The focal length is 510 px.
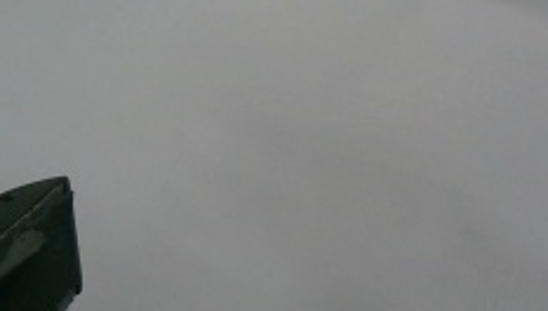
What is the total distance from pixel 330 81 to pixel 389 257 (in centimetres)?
8.8

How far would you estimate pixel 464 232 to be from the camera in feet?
0.591

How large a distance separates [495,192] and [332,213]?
0.061 metres

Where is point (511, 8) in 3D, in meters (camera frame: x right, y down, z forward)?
(0.117, -0.072, 0.250)

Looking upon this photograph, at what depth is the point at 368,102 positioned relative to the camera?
22.0cm

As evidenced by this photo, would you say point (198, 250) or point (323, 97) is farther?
point (323, 97)

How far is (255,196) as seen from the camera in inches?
7.66

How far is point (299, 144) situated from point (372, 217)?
0.043 meters

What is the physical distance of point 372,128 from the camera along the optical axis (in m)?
0.211

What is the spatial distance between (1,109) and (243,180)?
12.0 centimetres

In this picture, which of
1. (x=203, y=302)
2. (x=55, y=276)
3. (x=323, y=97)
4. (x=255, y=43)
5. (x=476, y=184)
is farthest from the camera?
(x=255, y=43)

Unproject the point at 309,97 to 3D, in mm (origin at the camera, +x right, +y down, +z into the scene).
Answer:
(16, -25, 224)

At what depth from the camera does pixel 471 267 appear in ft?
0.564

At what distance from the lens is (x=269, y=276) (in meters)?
0.175

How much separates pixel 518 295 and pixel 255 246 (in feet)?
0.293

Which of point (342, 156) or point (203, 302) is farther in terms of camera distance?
point (342, 156)

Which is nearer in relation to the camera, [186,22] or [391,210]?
[391,210]

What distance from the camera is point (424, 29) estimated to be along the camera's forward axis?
245 mm

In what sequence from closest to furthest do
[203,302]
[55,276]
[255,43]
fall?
[55,276], [203,302], [255,43]

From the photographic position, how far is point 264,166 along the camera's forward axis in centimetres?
20.3

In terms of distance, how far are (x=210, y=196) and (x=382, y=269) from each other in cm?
6.9

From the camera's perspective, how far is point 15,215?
7.5 cm

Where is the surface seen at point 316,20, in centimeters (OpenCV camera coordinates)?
(2.1, -6.7, 25.5)
